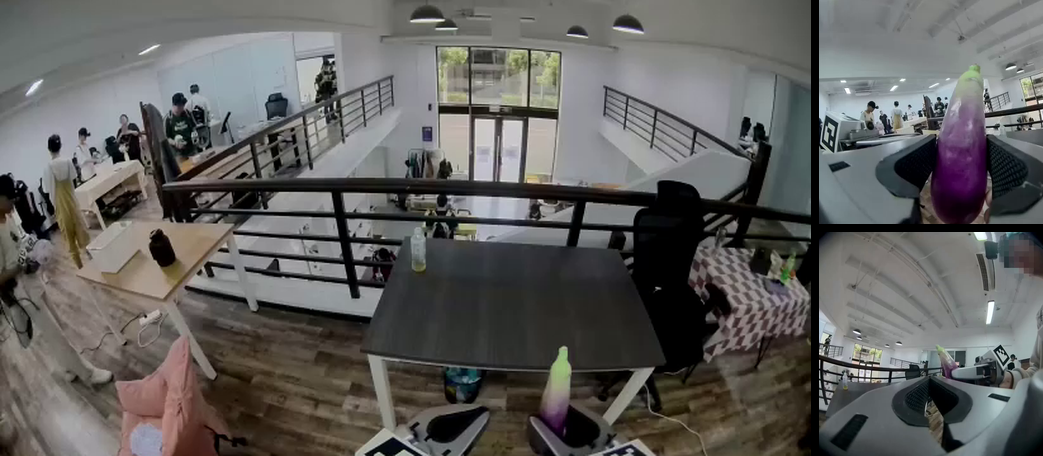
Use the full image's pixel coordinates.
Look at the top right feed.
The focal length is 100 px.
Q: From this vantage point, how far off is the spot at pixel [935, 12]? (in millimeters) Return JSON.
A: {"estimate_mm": 2075}
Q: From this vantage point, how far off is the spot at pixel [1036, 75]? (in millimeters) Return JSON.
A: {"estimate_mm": 4911}
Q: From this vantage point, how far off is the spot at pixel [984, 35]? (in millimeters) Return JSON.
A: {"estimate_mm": 3335}
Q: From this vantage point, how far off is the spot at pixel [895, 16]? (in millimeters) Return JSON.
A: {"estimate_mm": 1869}
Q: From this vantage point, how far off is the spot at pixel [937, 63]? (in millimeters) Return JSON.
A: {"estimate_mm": 3245}
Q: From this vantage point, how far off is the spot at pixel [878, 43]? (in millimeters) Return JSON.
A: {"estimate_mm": 2258}
